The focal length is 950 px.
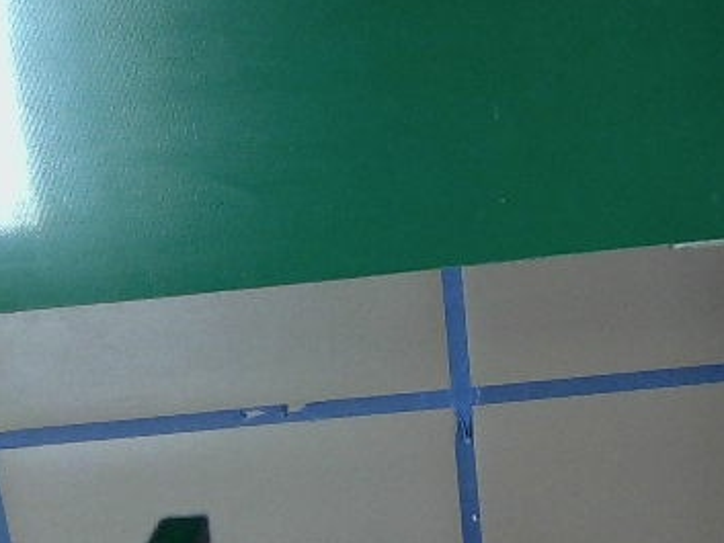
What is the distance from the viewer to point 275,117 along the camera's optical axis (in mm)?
375

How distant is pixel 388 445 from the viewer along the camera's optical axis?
49.6cm

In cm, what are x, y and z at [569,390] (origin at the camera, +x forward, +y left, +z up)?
(48.1, -10.4, -6.0)

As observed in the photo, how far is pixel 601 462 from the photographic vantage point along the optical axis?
0.494 metres

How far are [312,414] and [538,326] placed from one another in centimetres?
12.2

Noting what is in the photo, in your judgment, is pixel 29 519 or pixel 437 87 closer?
pixel 437 87

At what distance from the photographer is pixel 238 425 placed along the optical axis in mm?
496

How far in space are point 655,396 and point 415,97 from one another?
0.702ft

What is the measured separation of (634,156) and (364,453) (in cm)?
21.6

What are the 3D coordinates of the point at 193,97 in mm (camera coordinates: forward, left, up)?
(375, 66, 68)

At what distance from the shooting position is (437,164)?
376mm

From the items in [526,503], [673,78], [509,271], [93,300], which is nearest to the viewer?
[673,78]

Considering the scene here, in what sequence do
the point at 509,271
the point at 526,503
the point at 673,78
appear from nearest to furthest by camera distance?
the point at 673,78 < the point at 509,271 < the point at 526,503

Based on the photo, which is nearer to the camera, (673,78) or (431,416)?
(673,78)

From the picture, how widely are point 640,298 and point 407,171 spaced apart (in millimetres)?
156

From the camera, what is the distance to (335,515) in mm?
511

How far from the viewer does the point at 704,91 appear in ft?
1.186

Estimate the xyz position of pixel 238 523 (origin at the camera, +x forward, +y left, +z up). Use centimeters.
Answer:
(51.5, 6.3, -13.1)

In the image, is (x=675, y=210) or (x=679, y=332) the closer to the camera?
(x=675, y=210)

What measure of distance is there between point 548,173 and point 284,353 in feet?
0.573

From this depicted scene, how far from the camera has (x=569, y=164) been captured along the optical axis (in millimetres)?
373

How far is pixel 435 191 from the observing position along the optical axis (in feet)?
1.245

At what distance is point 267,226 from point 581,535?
0.822 ft
